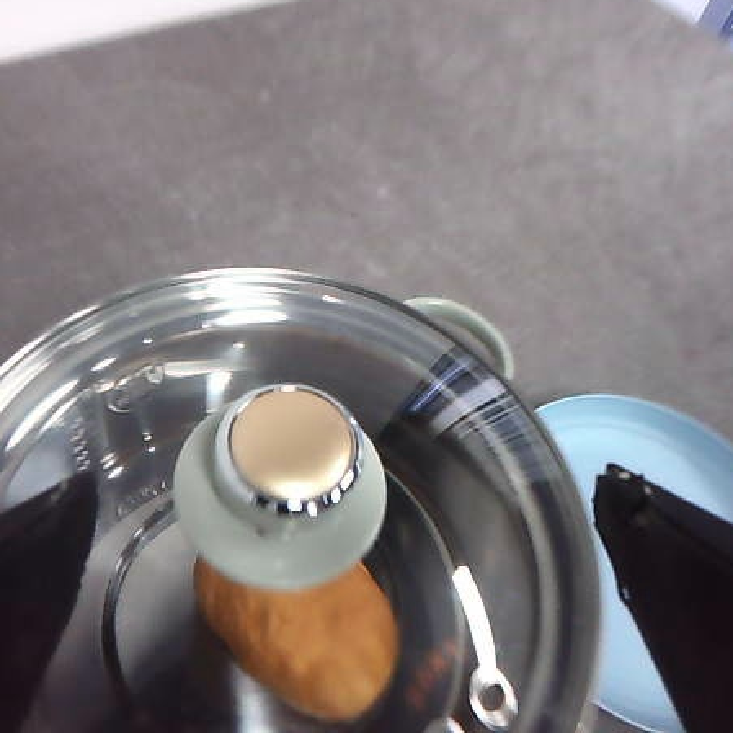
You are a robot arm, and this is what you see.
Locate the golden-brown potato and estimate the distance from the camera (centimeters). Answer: (306, 648), 28.1 centimeters
